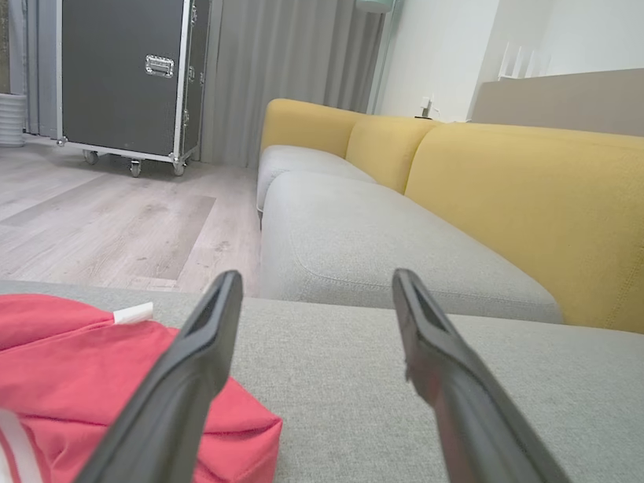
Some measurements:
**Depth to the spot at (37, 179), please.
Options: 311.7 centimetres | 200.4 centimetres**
200.4 centimetres

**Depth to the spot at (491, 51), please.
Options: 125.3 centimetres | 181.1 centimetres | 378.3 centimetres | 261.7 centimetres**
181.1 centimetres

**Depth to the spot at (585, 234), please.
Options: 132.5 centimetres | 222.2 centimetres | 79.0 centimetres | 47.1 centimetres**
79.0 centimetres

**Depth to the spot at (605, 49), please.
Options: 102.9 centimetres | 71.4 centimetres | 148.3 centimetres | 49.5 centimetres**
148.3 centimetres

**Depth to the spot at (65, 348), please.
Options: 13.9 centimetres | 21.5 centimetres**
21.5 centimetres

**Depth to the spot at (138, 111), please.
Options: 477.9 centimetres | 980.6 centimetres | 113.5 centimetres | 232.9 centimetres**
232.9 centimetres

